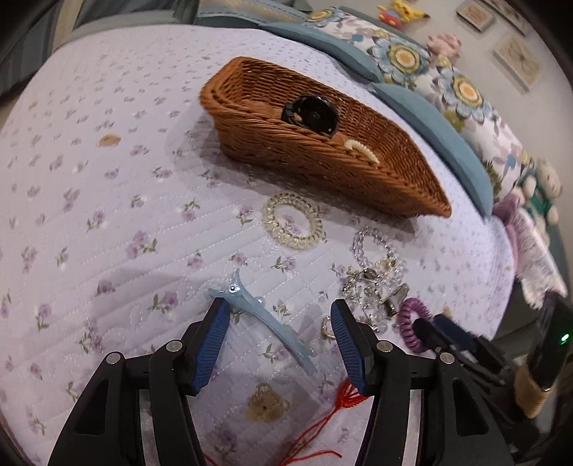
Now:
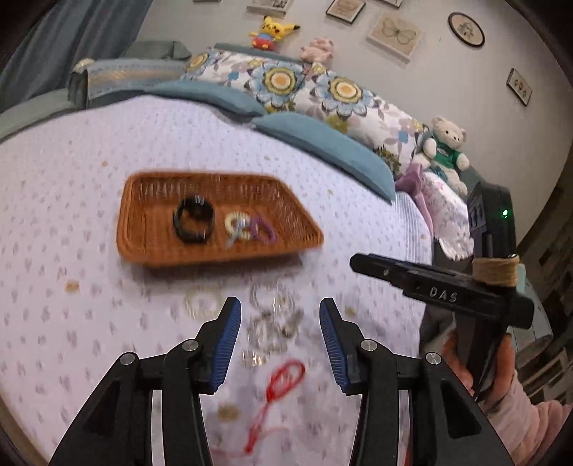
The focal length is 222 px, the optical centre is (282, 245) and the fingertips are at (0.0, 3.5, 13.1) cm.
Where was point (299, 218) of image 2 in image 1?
[425, 176]
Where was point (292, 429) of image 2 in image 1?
[346, 455]
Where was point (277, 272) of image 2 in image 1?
[389, 227]
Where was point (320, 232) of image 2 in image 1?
[448, 200]
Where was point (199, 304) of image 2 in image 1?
[286, 221]
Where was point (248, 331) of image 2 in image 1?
[343, 285]
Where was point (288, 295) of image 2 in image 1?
[397, 261]
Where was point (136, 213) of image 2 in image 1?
[237, 89]
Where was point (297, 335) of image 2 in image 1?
[397, 316]
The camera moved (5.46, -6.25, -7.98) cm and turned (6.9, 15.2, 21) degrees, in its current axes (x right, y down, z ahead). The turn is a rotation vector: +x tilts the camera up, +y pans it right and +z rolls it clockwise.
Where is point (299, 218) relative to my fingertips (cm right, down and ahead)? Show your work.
Same point in image 1: (425, 176)
Lens distortion: too large to triangulate
Depth by eye ≈ 37.5 cm
Right of the camera = (x − centre x) × depth / focal length = (299 − 282) × 37.5 / 222 = 2.9 cm
Down from the camera = (y − centre y) × depth / focal length = (218 − 245) × 37.5 / 222 = -4.6 cm
From the fingertips = (right, down, depth) − fingertips = (2.9, -4.6, 37.5) − (0.0, 3.5, 13.1) = (2.9, -8.1, 24.4) cm
Is that point where the fingertips would close? no
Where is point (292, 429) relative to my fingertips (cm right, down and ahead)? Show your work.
Same point in image 1: (346, 455)
Lens distortion: too large to triangulate
Depth by eye ≈ 16.6 cm
Right of the camera ≈ 1.0 cm
Down from the camera ≈ 18.6 cm
From the fingertips = (right, down, depth) − fingertips = (1.0, 18.6, 16.6) − (0.0, 3.5, 13.1) = (1.0, 15.1, 3.5) cm
Is that point where the fingertips would close? no
